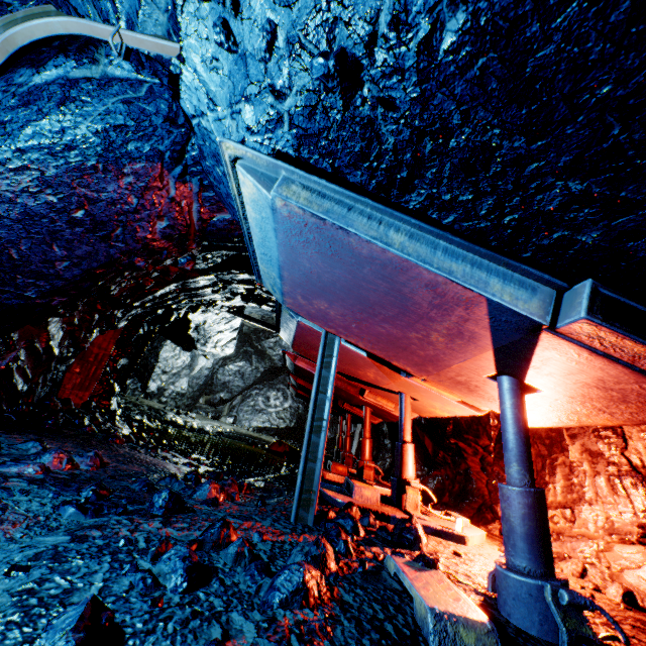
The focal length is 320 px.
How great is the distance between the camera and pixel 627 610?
2680 mm

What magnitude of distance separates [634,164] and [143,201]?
155 inches

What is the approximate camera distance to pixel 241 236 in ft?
14.1

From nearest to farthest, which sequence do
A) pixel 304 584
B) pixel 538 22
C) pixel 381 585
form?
pixel 538 22
pixel 304 584
pixel 381 585

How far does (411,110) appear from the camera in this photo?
129 centimetres

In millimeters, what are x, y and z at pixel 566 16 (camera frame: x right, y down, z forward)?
(666, -837, 882)

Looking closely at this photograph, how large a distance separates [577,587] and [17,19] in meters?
7.07

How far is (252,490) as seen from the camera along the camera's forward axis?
150 inches

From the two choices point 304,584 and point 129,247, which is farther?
point 129,247

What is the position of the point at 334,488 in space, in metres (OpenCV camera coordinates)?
(0.17, 2.35, 4.60)

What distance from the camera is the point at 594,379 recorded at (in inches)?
70.7

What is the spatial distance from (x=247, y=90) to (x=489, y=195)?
1.31m

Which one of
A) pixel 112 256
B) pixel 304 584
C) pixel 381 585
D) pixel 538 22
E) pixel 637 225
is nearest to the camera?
pixel 538 22

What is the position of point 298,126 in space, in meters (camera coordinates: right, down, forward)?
(-0.12, -0.98, 1.62)

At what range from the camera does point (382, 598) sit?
1.76 metres

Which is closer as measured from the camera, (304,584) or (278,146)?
(304,584)

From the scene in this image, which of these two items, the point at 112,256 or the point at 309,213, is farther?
the point at 112,256

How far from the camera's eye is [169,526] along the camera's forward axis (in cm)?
215

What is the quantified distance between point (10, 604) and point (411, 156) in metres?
2.43

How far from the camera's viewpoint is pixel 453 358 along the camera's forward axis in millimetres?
2383

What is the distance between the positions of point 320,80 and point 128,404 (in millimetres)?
12732

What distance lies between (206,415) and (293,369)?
1124cm

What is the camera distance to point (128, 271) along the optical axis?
418 centimetres
